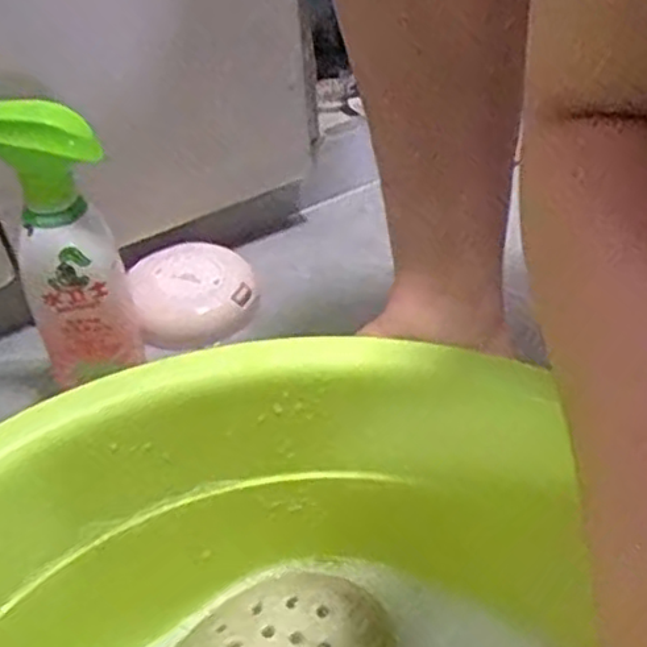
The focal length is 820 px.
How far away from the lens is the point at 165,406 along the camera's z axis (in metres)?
0.417

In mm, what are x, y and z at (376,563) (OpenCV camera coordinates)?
(31, 140, 465)

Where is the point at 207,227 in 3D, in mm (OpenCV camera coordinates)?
(-107, -87, 793)

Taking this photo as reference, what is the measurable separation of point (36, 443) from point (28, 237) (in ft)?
0.756

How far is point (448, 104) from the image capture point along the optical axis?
1.673 ft

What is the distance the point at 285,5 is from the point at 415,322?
305mm

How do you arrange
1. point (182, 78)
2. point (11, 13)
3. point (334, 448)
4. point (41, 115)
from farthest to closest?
1. point (182, 78)
2. point (11, 13)
3. point (41, 115)
4. point (334, 448)

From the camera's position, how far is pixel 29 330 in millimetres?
751

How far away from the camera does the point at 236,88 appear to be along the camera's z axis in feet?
2.447

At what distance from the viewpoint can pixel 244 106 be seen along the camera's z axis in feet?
2.468

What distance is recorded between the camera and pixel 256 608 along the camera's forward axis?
1.445 feet

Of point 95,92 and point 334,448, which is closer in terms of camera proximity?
point 334,448

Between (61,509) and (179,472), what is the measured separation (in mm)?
63

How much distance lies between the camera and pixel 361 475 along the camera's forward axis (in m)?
0.446

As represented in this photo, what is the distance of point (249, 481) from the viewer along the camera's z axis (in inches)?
17.75

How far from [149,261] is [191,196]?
6.9 cm

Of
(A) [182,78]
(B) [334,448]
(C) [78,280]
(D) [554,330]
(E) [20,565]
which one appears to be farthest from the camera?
(A) [182,78]

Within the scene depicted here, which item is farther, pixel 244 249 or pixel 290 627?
pixel 244 249

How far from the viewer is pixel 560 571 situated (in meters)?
0.429

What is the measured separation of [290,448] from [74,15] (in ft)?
1.522

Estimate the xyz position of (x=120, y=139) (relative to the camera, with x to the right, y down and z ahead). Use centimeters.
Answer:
(-18.1, -16.1, 77.7)

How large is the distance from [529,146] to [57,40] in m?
0.513

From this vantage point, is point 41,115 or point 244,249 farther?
point 244,249
